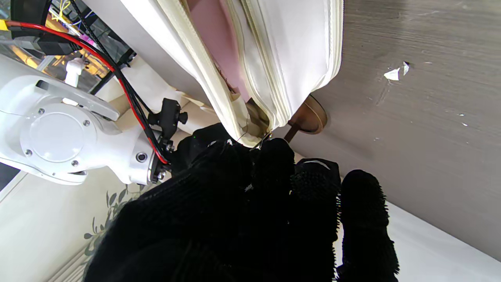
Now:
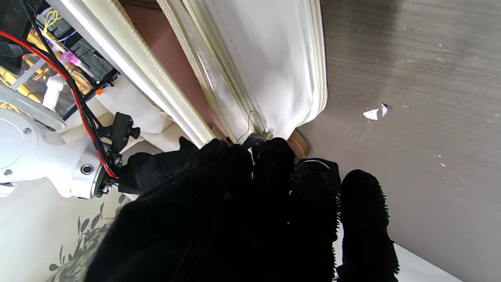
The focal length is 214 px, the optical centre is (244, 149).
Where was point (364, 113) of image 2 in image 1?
[384, 74]
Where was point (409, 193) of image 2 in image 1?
[429, 158]
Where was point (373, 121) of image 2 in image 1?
[394, 82]
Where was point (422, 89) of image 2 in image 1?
[447, 42]
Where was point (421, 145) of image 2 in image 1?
[443, 104]
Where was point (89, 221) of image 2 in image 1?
[116, 195]
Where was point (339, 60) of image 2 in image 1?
[360, 17]
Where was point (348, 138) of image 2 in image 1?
[367, 104]
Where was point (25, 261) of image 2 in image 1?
[63, 231]
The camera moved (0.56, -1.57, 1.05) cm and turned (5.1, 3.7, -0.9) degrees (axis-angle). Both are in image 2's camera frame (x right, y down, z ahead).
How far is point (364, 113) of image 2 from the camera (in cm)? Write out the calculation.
In image 1: (384, 74)
Lens distortion: small
Without the rotation = (384, 74) rotated by (-5.1, -3.7, 0.9) degrees = (363, 99)
Parallax in y = 99 - 113 = -14 px
Pixels from centre = 99 - 149 = -50 px
Depth = (focal length * move down - pixels from centre * move ahead) / parallax = (214 * (-1.57) - (-50) * 1.05) / (-14) = (-335.98 - (-52.5)) / (-14) = -283.48 / (-14) = 20.2 cm
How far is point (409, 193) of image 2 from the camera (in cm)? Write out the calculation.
In image 1: (429, 158)
Lens distortion: small
Without the rotation = (429, 158) rotated by (-5.1, -3.7, 0.9) degrees = (407, 179)
Parallax in y = 179 - 193 = -14 px
Pixels from centre = 179 - 149 = 30 px
Depth = (focal length * move down - pixels from centre * move ahead) / parallax = (214 * (-1.57) - 30 * 1.05) / (-14) = (-335.98 - 31.5) / (-14) = -367.48 / (-14) = 26.2 cm
